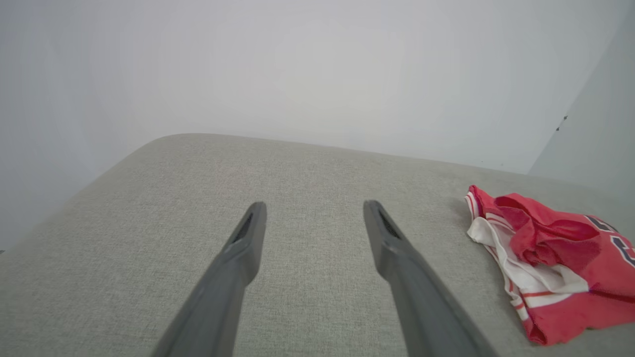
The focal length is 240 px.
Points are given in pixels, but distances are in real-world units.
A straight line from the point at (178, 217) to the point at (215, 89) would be 36.5 cm long.
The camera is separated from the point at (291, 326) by 19.3 cm.
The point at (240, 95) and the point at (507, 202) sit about 52.3 cm from each other.
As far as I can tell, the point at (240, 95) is 55.0 cm from the camera.
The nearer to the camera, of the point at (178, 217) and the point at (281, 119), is the point at (178, 217).
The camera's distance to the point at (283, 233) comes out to 26.3 cm.
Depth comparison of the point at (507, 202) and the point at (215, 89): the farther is the point at (215, 89).
